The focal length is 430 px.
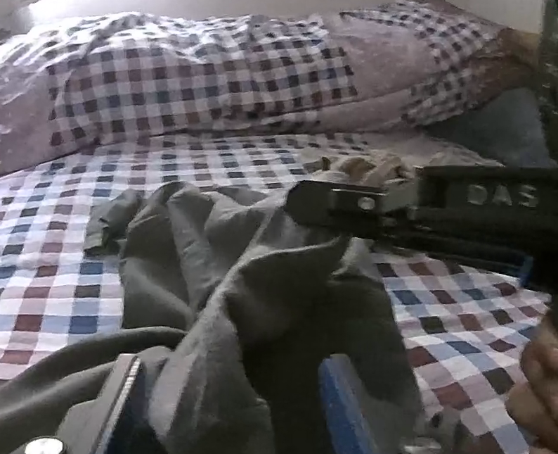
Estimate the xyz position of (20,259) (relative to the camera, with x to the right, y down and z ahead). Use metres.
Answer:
(-0.282, 0.032, 0.412)

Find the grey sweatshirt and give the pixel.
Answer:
(238, 302)

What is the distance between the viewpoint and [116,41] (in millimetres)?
782

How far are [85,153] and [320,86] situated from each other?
515 mm

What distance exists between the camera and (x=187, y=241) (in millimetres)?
352

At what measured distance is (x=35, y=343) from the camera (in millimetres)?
295

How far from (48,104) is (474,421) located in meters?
0.80

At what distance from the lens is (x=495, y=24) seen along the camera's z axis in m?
1.08

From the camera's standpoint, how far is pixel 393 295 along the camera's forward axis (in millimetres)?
408

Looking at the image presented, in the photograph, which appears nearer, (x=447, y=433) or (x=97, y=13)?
(x=447, y=433)

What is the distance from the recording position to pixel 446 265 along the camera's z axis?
48.6 cm

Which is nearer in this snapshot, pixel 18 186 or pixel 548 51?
pixel 548 51

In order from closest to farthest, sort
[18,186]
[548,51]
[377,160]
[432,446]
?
[432,446]
[548,51]
[377,160]
[18,186]

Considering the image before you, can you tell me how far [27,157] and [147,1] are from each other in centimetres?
76.0

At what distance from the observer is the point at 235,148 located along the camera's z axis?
78.9 centimetres

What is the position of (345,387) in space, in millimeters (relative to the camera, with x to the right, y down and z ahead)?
(17, 38, 99)

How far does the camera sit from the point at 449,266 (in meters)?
0.48

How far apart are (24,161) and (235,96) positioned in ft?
1.42
